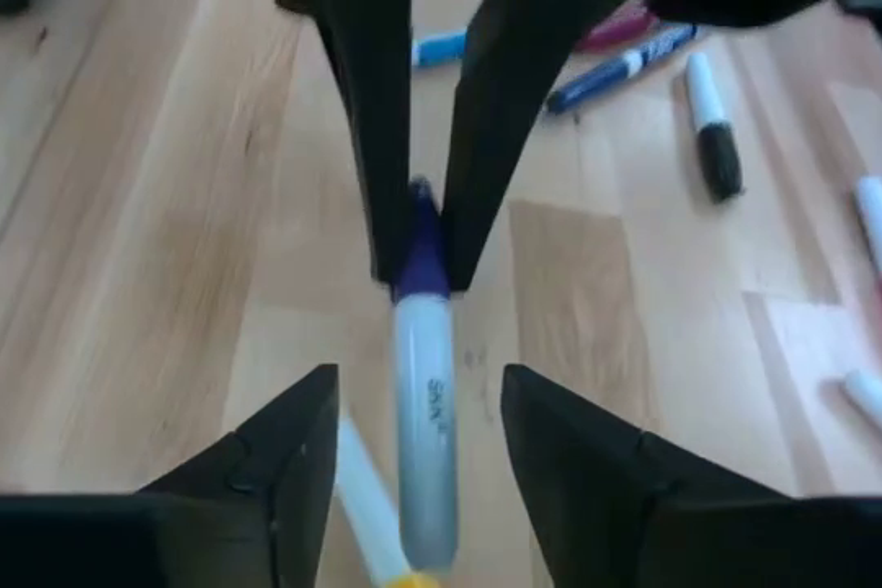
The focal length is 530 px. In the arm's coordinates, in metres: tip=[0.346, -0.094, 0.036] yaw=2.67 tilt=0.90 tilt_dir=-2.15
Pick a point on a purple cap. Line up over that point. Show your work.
Purple cap: at (422, 278)
Going straight down, the gripper lands at: (424, 391)
Gap right in the picture ≈ -0.002 m
Gap up in the picture ≈ 0.020 m
Picture right, in the arm's axes = (cos(yaw), sin(yaw)) = (cos(2.67), sin(2.67)) = (-0.891, 0.454)
Picture up, in the arm's axes = (-sin(yaw), cos(yaw)) = (-0.454, -0.891)
Move = gap right · picture right + gap up · picture up = -0.002 · (-0.891, 0.454) + 0.020 · (-0.454, -0.891) = (-0.007, -0.019) m
Goal = tip + move = (0.346, -0.094) + (-0.007, -0.019) = (0.339, -0.113) m
Length of the move = √((-0.007)² + (-0.019)²) = 0.02025 m
Already lined up (within 0.02 m)? 0.02025 ≥ 0.02, so no
